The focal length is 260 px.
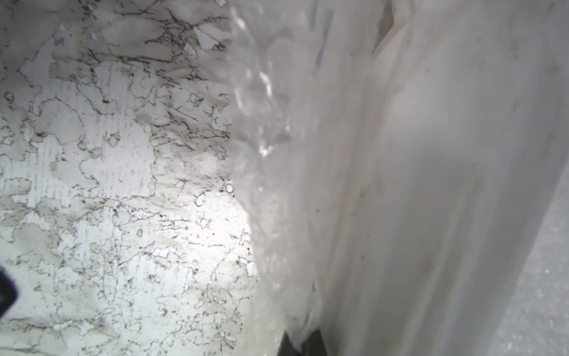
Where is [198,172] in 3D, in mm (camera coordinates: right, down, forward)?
(-50, -3, 156)

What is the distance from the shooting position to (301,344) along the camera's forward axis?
7.7 centimetres

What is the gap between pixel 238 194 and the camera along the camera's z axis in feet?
0.509

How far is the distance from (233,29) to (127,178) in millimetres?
99

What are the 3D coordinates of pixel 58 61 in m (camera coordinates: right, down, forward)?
(-0.120, -0.057, 0.150)

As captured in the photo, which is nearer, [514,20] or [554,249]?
[514,20]

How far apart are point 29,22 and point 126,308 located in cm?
16.0

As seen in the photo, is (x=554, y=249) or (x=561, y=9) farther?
(x=554, y=249)

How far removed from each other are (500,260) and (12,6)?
305 millimetres

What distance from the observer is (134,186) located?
160 mm

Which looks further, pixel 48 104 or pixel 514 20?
pixel 48 104

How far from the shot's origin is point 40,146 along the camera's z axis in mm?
159

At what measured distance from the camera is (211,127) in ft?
0.495

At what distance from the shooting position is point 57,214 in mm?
166

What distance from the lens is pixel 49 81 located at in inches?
5.98

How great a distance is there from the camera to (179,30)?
0.469 ft

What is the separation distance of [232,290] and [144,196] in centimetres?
7.7
